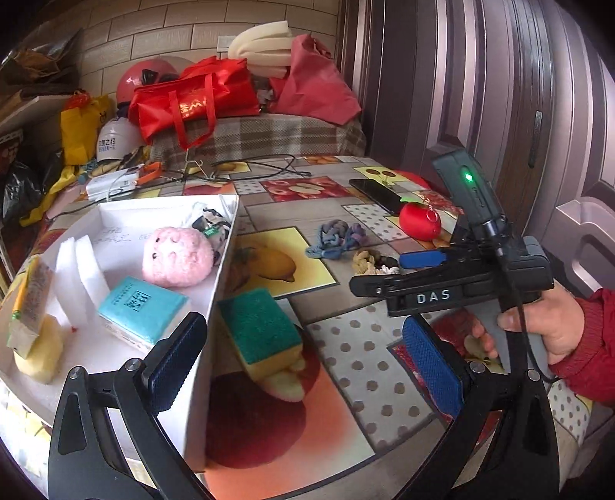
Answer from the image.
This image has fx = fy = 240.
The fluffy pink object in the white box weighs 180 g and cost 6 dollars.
In this photo, does the pink plush seen at (177, 257) lie less than 100 millimetres from the point the shot was taken from? Answer yes or no.
no
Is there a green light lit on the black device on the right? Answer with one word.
Yes
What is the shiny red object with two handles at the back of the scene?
It is a red bag.
In this image, which is closer: the spot at pixel (384, 135) or the white box seen at (221, 269)?
the white box seen at (221, 269)
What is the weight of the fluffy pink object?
180 g
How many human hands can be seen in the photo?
One human hand can be seen.
